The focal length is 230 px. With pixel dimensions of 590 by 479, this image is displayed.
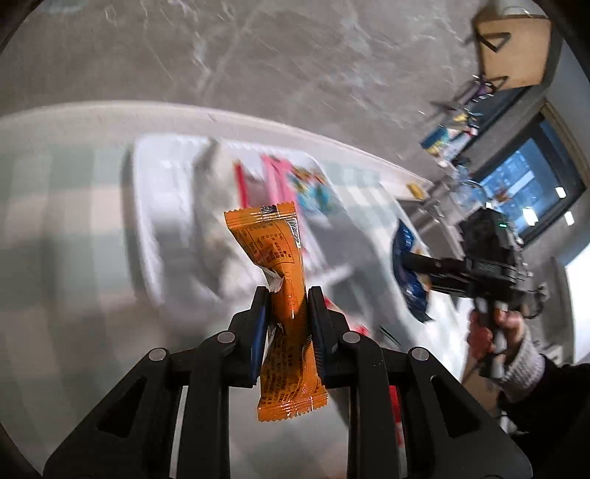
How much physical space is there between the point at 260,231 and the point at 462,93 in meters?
0.816

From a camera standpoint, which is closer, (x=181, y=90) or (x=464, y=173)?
(x=181, y=90)

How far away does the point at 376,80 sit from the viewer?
0.331 metres

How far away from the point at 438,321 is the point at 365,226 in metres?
0.311

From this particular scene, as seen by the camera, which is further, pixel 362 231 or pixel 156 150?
pixel 362 231

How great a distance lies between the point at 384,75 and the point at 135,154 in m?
0.423

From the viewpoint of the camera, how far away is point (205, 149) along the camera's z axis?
0.282 m

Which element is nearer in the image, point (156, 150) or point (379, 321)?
point (156, 150)

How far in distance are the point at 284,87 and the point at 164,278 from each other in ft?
0.939

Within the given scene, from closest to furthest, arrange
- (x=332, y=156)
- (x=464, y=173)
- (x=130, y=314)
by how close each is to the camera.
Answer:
(x=130, y=314) < (x=332, y=156) < (x=464, y=173)

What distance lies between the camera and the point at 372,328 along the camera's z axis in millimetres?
312

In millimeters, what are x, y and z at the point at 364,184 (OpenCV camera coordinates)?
(175, -146, 555)

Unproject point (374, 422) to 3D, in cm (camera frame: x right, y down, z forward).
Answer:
(1.9, 4.5, 4.2)

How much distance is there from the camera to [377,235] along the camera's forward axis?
0.461 meters

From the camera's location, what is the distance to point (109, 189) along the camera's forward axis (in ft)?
0.598

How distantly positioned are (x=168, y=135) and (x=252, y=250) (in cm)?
23.7

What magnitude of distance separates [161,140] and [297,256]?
25.0cm

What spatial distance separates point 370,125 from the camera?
1.521 ft

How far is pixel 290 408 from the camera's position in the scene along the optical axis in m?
0.092

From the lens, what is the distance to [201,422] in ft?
0.136

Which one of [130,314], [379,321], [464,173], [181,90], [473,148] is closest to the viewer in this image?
[130,314]

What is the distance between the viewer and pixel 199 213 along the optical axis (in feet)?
0.793

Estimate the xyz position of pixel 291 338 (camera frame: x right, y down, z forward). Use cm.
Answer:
(-0.2, 4.6, 10.3)
